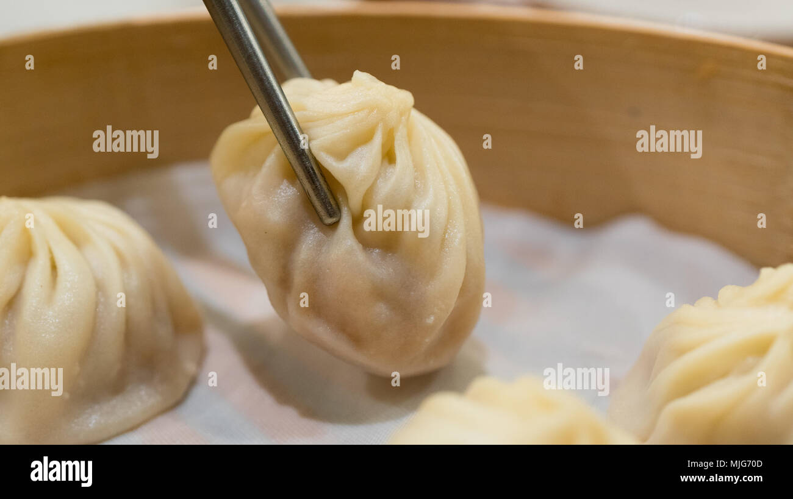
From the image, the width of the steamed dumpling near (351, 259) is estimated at 0.052 metres.
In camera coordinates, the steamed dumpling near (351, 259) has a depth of 0.173 metres.
